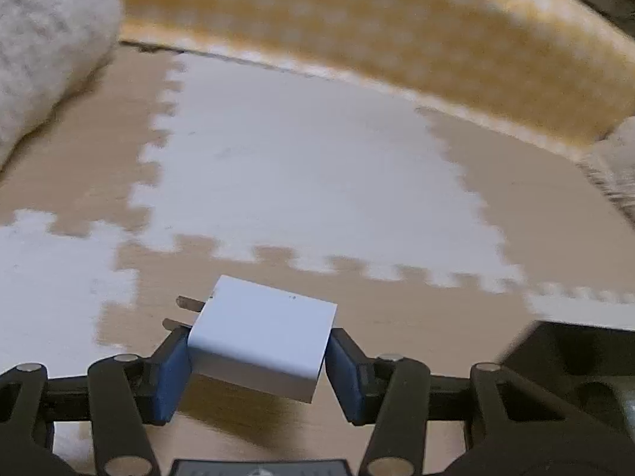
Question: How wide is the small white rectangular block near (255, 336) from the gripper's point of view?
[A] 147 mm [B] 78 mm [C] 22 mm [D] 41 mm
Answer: D

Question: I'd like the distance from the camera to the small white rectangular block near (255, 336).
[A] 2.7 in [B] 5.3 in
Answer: B

